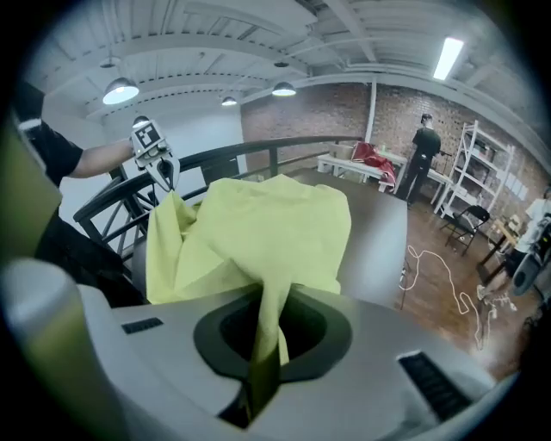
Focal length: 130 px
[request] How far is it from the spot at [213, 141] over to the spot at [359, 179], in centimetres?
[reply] 581.0
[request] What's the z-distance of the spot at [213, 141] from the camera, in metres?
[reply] 5.005
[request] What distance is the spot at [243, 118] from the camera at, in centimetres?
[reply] 531.6
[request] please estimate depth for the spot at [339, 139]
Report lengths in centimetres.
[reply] 183.9
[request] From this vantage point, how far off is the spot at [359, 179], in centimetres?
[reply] 232.0
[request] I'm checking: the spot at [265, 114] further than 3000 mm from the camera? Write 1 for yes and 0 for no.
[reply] 1
